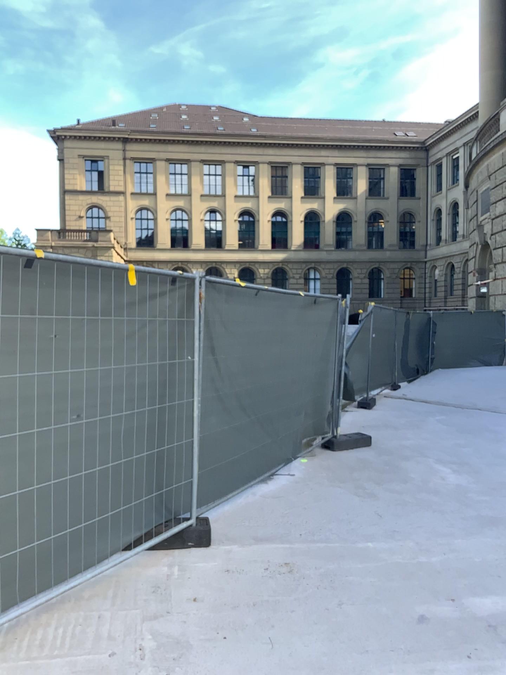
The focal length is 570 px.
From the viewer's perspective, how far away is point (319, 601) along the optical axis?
10.9ft

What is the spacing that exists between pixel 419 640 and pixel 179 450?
2200 mm

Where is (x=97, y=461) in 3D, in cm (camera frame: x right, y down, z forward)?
(-103, 87, 376)

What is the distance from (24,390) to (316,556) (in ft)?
7.43

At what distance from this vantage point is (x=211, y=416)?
4762 millimetres

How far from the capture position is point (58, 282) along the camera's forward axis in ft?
10.3

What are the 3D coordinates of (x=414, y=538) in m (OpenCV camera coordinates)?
(1.23, 1.58, 4.30)

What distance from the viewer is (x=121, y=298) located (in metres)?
3.62

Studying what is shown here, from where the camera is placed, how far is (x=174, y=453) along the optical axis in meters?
4.43

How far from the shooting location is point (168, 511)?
4.33m

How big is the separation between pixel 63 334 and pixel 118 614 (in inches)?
62.5

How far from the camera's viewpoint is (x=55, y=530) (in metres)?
3.38

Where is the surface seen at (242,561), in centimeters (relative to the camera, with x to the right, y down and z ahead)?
(-6, 156, 382)

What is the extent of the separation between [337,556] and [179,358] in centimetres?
184

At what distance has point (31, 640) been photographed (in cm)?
282

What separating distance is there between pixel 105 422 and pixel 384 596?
2073 millimetres

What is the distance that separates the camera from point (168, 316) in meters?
4.13
